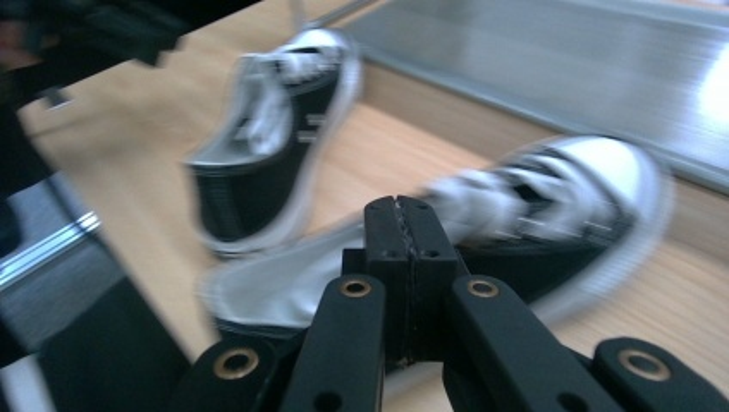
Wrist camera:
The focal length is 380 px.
Which object, pixel (624, 126) or pixel (205, 78), has more distance to the camera?
A) pixel (624, 126)
B) pixel (205, 78)
B
From the viewpoint of this shot, is pixel (461, 69) under 70 cm away?
A) No
B) Yes
B
Distance, pixel (514, 251) to pixel (205, 78)?
A) 25 cm
B) 38 cm
B
